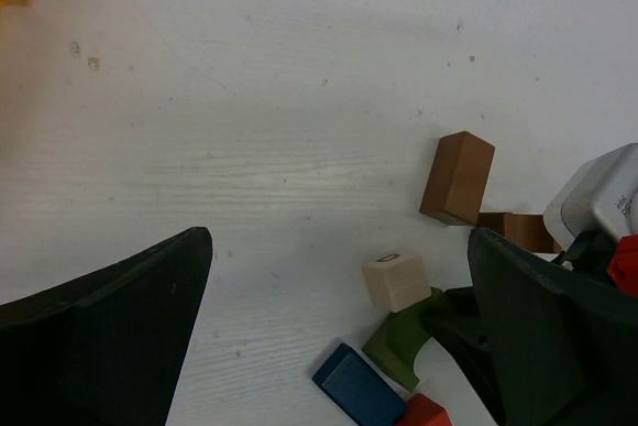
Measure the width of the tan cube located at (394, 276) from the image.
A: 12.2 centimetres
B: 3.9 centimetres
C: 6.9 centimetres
B
